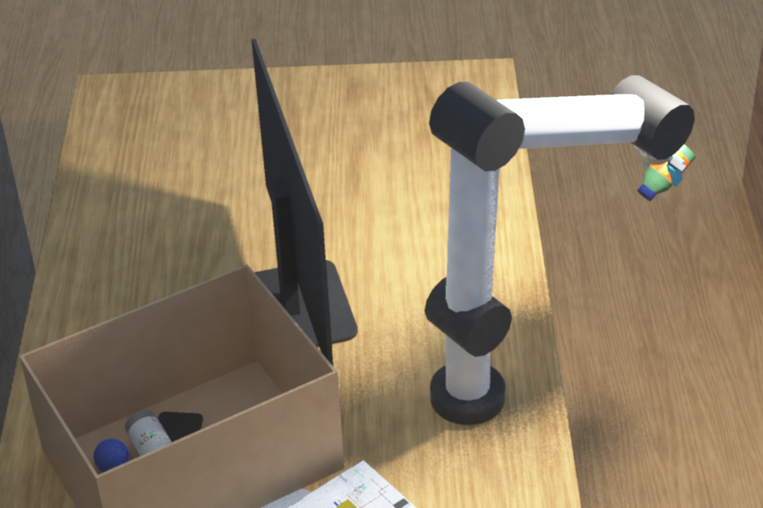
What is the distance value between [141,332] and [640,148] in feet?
2.789

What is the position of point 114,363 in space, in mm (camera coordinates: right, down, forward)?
(-435, 178, 2637)

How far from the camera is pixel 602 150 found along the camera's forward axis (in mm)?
4308

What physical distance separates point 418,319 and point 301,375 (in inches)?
13.21

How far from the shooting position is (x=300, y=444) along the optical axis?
2.530 metres

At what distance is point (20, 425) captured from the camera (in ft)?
8.919

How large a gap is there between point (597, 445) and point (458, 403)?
36.01 inches

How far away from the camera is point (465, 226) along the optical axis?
8.032 feet

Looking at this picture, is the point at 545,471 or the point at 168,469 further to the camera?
the point at 545,471

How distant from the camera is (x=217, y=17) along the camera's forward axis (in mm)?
4868

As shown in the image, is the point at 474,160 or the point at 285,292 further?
the point at 285,292

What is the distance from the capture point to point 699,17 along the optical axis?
478.6 centimetres

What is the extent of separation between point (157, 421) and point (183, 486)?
0.213 m

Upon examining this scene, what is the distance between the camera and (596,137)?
244.4cm

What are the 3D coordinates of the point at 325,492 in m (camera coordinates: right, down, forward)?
(-0.088, 0.375, 2.547)

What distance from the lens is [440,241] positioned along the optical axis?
119.91 inches

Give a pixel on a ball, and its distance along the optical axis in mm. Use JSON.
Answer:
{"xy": [110, 454], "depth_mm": 2589}

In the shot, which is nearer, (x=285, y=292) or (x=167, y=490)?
(x=167, y=490)
